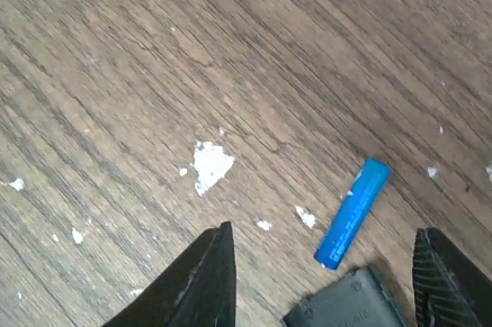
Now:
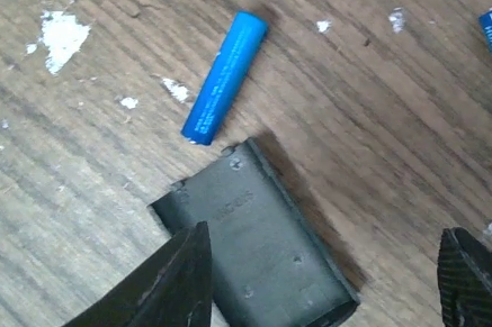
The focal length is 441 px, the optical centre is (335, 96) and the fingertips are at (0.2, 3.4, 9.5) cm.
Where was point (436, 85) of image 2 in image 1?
out of view
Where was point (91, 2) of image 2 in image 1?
[238, 137]
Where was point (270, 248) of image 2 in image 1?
out of view
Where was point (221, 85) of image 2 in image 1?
[353, 221]
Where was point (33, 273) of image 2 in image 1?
out of view
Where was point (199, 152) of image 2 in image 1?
[324, 273]
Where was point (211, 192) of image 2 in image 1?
[332, 309]
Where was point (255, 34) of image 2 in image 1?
[382, 180]
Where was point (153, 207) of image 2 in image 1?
[284, 321]
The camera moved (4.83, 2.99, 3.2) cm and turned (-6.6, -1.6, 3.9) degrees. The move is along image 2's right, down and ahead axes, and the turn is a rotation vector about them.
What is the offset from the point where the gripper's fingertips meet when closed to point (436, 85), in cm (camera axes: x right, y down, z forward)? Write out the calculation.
In image 1: out of view, so can't triangulate
Depth by eye ≈ 14.0 cm
Right of the camera = (x - centre x) × depth / focal length = (436 - 335) × 14.0 / 441 = 3.2 cm
Down from the camera = (y - centre y) × depth / focal length = (85 - 96) × 14.0 / 441 = -0.3 cm
From the fingertips = (right, down, depth) - fingertips = (3.2, -0.3, 14.0) - (0.2, 3.4, 9.5) = (3.0, -3.7, 4.5) cm
Would the fingertips close on that exact spot? no
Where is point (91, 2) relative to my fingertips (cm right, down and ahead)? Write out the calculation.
In image 1: (238, 137)
Lens distortion: small
Without the rotation = (238, 137) rotated by (6.6, 1.6, -3.9) degrees = (253, 92)
Shift in x = 253 - 91 = 162 px
Pixels from centre = 253 - 335 = -82 px
Depth = (focal length × move right - pixels from centre × move ahead) / shift = (441 × 4.83 - (-82) × 3.2) / 162 = (2130.03 - (-262.4)) / 162 = 2392.43 / 162 = 14.8 cm
Right of the camera = (x - centre x) × depth / focal length = (91 - 335) × 14.8 / 441 = -8.2 cm
Down from the camera = (y - centre y) × depth / focal length = (2 - 96) × 14.8 / 441 = -3.2 cm
From the fingertips = (right, down, depth) - fingertips = (-8.2, -3.2, 14.8) - (0.2, 3.4, 9.5) = (-8.4, -6.6, 5.3) cm
Would the fingertips close on that exact spot? no
